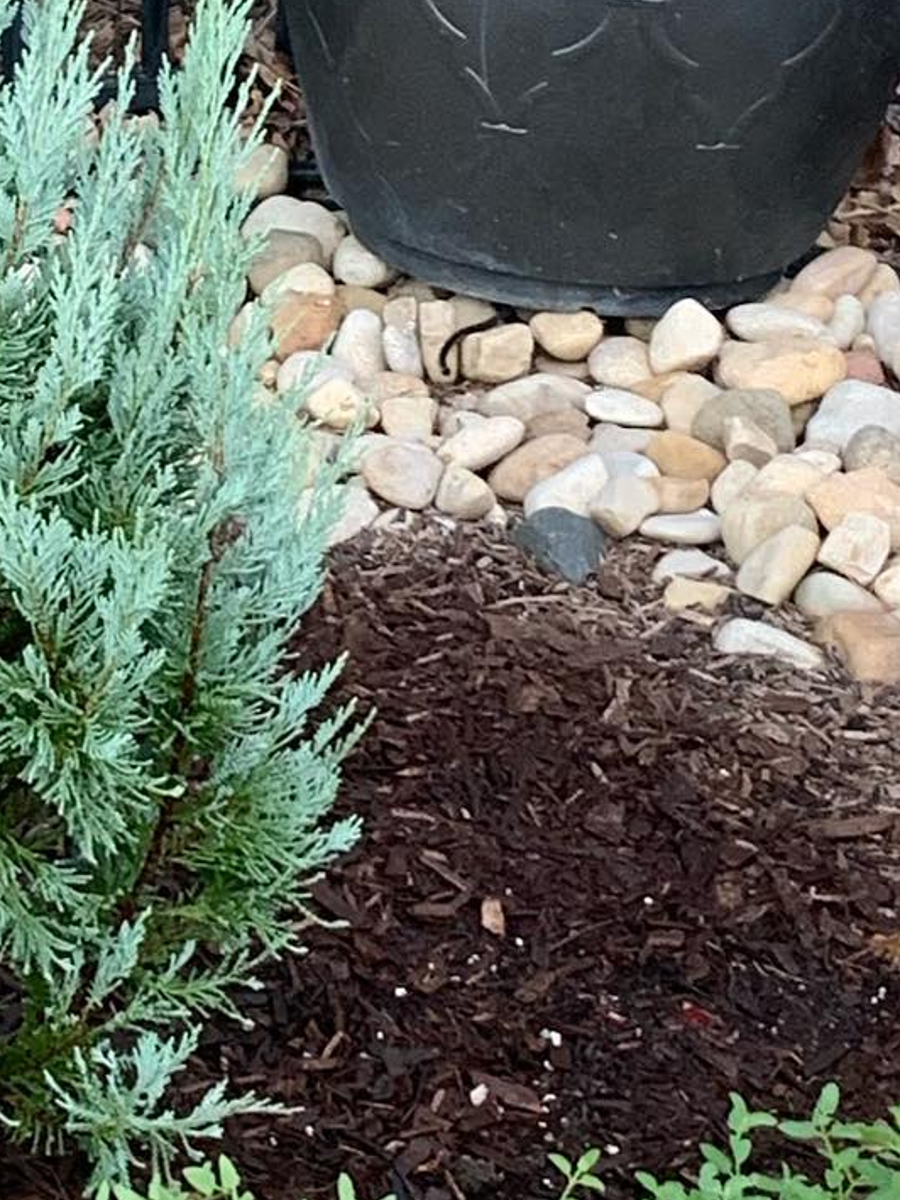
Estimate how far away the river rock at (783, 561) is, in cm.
359.6
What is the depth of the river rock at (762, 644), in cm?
348.4
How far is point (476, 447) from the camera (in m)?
3.820
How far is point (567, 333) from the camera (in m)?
4.072
